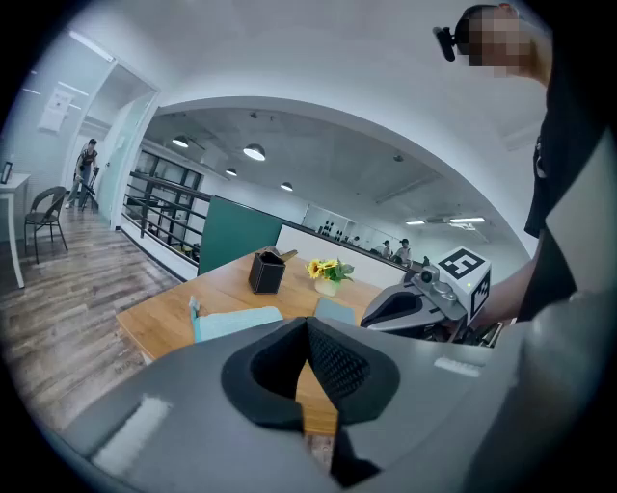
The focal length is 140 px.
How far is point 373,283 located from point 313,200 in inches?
194.21

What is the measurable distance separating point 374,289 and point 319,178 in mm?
5124

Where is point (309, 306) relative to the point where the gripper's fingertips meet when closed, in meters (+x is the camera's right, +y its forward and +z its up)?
(-0.004, 0.402, -0.173)

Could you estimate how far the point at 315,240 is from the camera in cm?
110.4

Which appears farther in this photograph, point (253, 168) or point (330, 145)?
point (253, 168)

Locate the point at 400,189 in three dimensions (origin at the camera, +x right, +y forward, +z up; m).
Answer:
(2.775, 3.814, 1.710)

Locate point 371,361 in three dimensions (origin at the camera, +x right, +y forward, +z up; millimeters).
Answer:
(27, 51, -51)

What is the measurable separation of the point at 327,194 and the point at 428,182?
3.48m

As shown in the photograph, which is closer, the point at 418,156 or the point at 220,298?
the point at 220,298

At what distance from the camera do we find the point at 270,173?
555.2 centimetres

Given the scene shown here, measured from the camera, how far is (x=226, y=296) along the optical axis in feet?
1.27

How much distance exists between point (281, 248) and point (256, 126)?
385.9 centimetres

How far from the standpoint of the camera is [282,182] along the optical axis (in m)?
5.58

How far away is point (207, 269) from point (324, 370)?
154.0cm

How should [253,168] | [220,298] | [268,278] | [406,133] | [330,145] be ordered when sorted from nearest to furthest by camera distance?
[220,298]
[268,278]
[406,133]
[330,145]
[253,168]

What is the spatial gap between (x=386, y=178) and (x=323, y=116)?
3.21m

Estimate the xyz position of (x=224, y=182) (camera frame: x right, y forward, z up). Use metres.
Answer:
(-3.910, 5.871, 2.929)

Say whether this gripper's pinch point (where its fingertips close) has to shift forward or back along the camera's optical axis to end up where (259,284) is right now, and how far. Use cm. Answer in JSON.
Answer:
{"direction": "forward", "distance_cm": 34.7}

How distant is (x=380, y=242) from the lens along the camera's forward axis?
5.71 metres

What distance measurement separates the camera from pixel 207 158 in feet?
13.88

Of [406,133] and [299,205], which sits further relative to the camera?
[299,205]

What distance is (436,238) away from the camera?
4.37m

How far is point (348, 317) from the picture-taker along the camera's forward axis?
50.5 cm

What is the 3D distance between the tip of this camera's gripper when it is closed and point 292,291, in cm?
49.4

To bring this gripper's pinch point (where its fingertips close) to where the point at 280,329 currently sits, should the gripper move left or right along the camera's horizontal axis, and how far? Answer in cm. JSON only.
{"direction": "left", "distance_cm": 2.6}

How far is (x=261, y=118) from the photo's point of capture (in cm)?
271.5

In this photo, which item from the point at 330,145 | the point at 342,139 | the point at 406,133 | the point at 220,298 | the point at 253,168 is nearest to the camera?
the point at 220,298
